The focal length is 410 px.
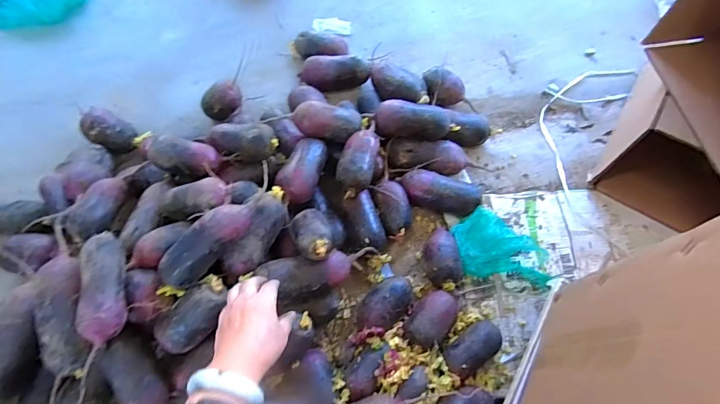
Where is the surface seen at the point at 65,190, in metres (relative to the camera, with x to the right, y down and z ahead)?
(-0.497, -0.020, 0.692)

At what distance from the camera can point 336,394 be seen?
56.9 cm

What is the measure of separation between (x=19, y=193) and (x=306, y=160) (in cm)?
55.2

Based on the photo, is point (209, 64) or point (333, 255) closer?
point (333, 255)

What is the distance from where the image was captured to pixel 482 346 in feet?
1.968

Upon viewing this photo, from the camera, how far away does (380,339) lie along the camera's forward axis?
61.0 cm

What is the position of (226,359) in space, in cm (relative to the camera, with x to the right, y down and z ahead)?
(-13.1, 15.4, 39.6)

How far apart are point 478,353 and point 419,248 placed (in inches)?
7.97

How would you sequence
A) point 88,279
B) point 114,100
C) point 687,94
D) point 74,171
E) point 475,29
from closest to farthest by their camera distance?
point 88,279, point 687,94, point 74,171, point 114,100, point 475,29

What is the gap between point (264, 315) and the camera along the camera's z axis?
44.8cm

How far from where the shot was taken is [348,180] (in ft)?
2.169

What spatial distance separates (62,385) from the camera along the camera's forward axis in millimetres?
568

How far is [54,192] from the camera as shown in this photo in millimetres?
706

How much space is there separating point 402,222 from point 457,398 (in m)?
0.279

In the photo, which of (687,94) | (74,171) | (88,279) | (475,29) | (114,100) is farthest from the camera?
(475,29)

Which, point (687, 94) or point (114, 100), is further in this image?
point (114, 100)

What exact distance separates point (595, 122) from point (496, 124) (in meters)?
0.206

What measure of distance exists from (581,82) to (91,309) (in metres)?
0.988

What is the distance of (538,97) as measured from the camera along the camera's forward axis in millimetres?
881

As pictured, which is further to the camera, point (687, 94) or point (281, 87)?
point (281, 87)

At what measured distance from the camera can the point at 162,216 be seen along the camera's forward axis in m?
0.632

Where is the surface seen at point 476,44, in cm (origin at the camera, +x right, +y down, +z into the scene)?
(26.6, -35.9, 93.1)

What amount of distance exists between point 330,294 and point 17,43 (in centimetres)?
89.6
